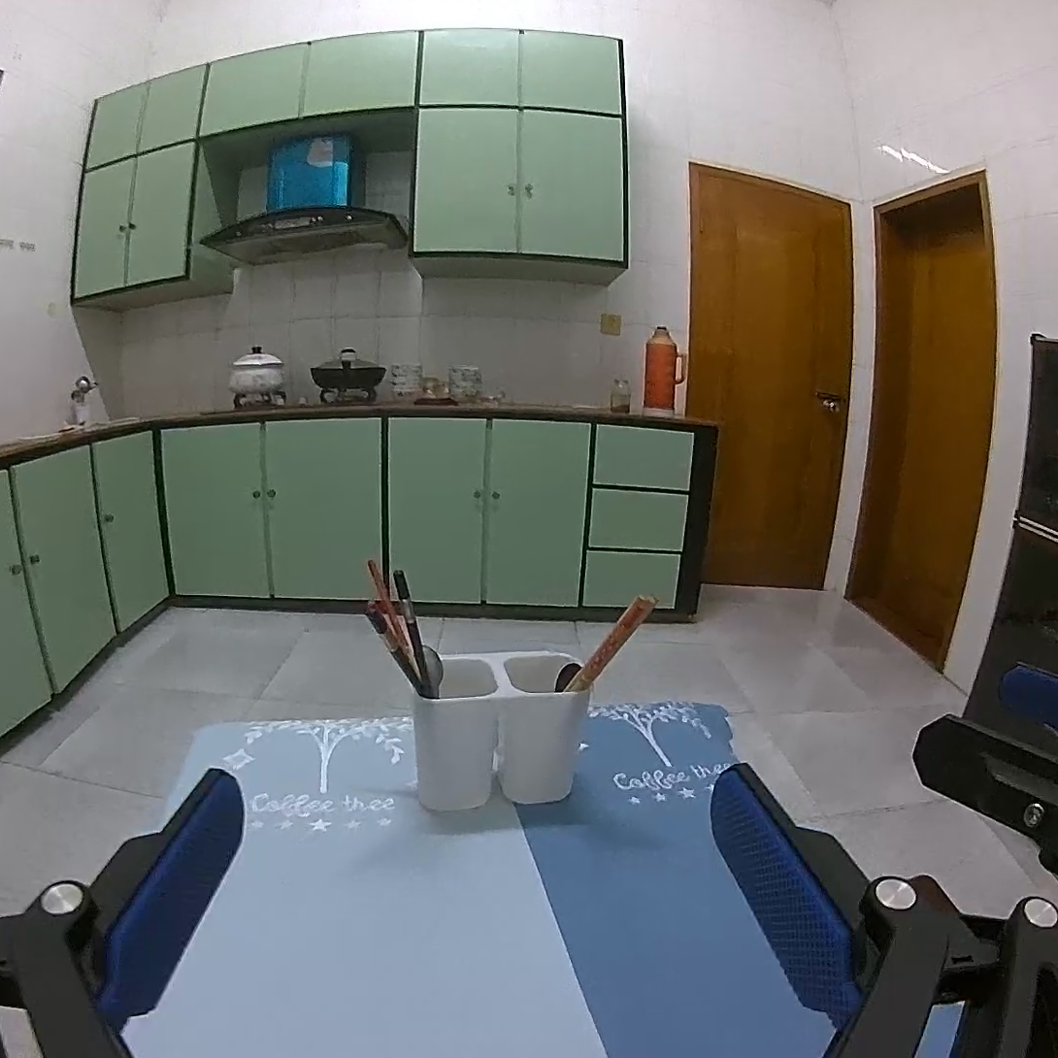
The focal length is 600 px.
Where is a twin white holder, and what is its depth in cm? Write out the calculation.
Pixel: (501, 718)
Edge pixels: (414, 734), (581, 726)
Size in pixels = sqrt((581 - 414)^2 + (734 - 726)^2) = 167 px
Physical size ≈ 14.2 cm
Depth = focal length * physical size / size in pixels = 600 * 14.2 / 167 = 51.0 cm
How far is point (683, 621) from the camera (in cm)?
228.1
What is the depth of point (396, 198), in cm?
217.6
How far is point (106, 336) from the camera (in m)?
2.258
